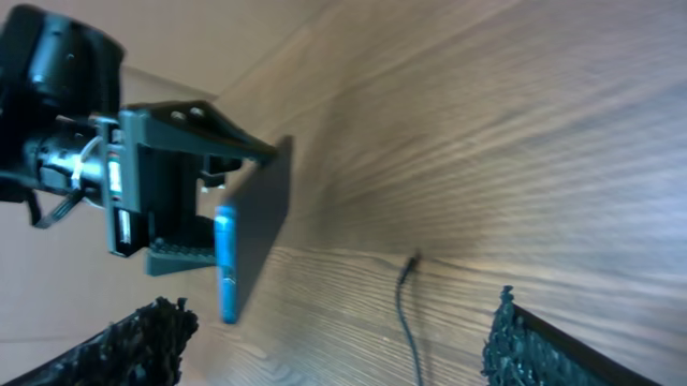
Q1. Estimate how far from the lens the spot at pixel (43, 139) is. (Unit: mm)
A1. 236 mm.

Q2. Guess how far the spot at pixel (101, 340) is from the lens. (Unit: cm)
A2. 6.7 cm.

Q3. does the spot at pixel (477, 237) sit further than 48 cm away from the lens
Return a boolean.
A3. False

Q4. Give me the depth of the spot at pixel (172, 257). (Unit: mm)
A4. 237 mm.

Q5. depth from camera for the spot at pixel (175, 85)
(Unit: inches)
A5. 34.8 in.

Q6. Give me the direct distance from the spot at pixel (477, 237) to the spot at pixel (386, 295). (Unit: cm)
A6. 11.6 cm.

